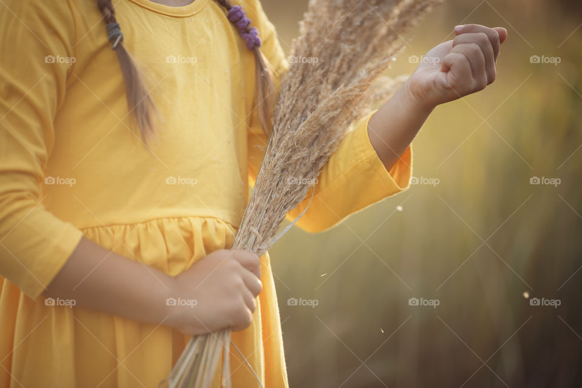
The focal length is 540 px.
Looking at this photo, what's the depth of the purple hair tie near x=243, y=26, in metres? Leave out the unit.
0.465
